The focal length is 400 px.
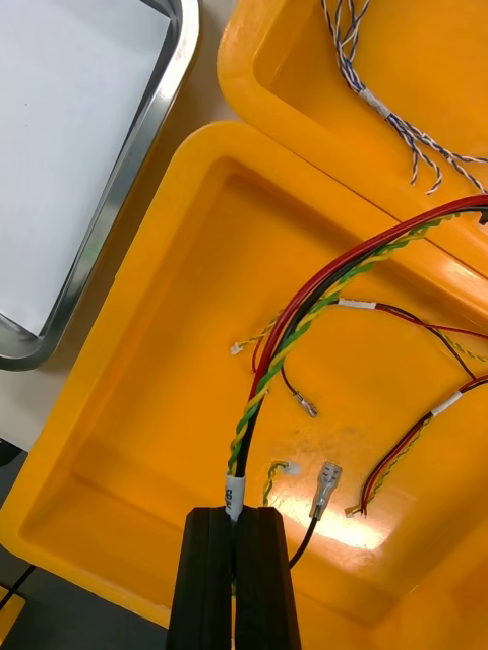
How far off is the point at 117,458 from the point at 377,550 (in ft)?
0.737

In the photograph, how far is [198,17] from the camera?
190 millimetres

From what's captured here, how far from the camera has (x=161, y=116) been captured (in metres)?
0.205

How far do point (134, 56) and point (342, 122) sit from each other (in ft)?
0.403

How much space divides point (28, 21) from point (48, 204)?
9.8 centimetres

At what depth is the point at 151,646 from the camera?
4.077ft

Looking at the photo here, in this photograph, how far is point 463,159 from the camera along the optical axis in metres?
0.227

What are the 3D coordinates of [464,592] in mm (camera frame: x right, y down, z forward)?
(171, 201, 297)

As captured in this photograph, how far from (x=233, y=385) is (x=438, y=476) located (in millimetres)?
170

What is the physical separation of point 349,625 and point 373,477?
153 mm

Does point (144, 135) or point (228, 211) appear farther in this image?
point (228, 211)

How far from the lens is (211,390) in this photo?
0.287 m

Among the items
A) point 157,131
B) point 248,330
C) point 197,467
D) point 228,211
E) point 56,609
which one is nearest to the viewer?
point 157,131

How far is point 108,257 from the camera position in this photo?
0.875 feet

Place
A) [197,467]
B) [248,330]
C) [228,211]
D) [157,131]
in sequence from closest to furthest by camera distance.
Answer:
1. [157,131]
2. [228,211]
3. [248,330]
4. [197,467]

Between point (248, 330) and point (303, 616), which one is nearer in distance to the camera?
point (248, 330)

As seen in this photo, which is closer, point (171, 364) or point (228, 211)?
point (228, 211)

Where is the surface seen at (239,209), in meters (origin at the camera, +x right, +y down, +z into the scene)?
(0.003, -0.071, 0.247)

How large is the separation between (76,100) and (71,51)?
0.081 feet

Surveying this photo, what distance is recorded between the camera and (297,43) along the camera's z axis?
0.215 metres

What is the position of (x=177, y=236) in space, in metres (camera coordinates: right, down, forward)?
(-0.028, -0.043, 0.195)

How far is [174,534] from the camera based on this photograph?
0.328 metres

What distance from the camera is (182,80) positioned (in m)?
0.200
